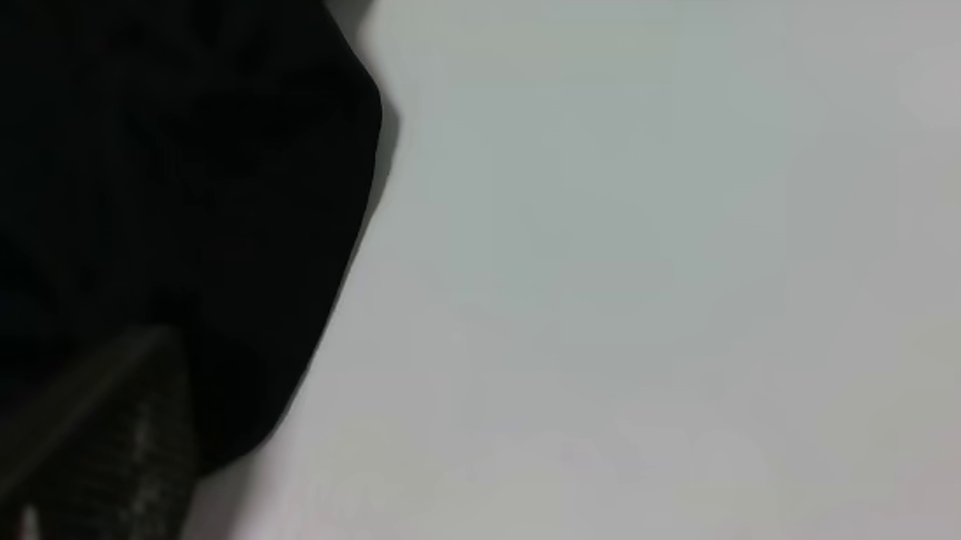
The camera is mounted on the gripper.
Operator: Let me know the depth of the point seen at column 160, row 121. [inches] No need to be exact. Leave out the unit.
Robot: 17
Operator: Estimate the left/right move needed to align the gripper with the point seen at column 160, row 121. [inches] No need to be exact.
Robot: 6 left
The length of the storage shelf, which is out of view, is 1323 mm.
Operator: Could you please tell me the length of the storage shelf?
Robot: The storage shelf is 1323 mm long.
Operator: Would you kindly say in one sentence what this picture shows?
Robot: The picture shows a close view of a black, soft-looking item on a pale surface, with a blurry dark shape in the lower left corner.
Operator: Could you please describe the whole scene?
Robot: A black item with a smooth, curved edge fills much of the left side of the view, lying against a plain, pale grey-white surface. A blurry, dark grey-brown shape, possibly part of the gripper, is in the lower left corner. The rest of the surface looks empty.
